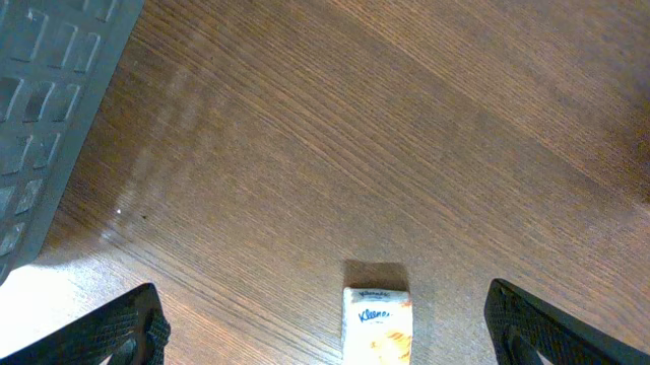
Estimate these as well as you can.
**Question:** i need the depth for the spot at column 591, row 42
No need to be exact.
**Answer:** 25 cm

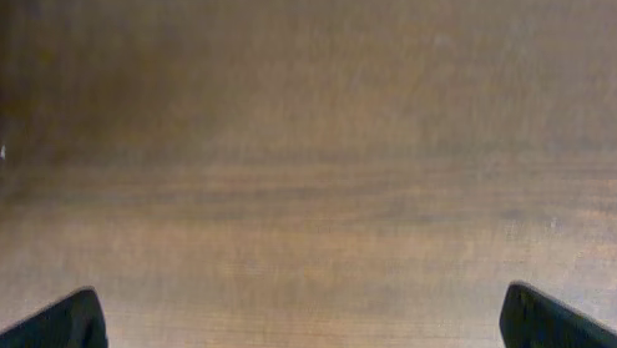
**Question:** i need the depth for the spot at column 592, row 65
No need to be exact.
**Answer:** 25 cm

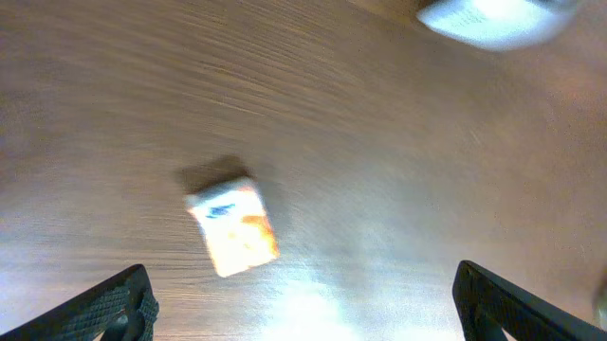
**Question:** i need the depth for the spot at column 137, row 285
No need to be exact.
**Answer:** 9 cm

